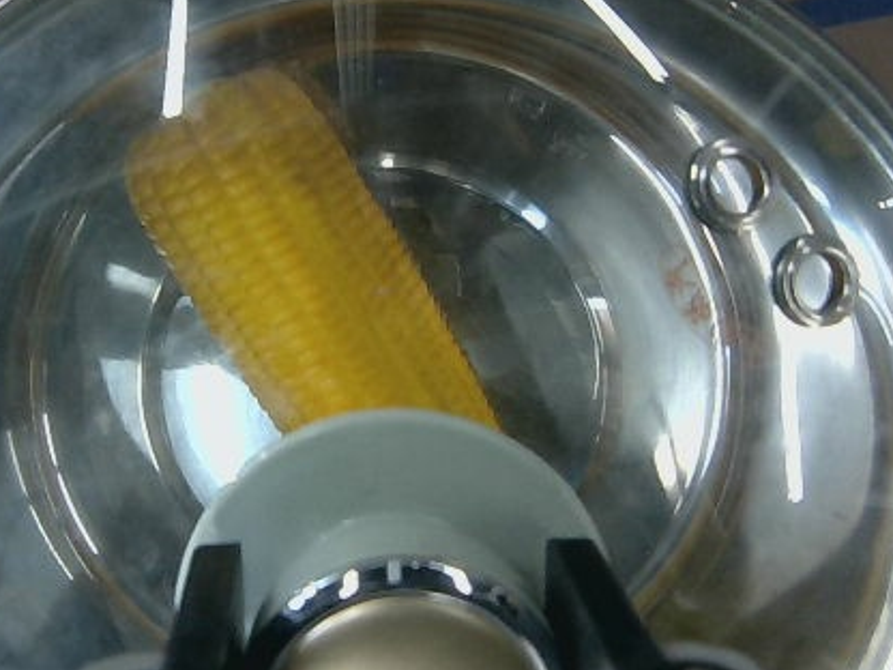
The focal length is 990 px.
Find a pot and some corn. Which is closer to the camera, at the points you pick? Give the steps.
Pot: at (703, 265), depth ~ 25.2 cm
Corn: at (273, 232), depth ~ 22.6 cm
Depths: 22.6 < 25.2
Closer to the camera: corn
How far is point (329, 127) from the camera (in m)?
0.238
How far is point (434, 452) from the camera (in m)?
0.163
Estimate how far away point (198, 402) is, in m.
0.284
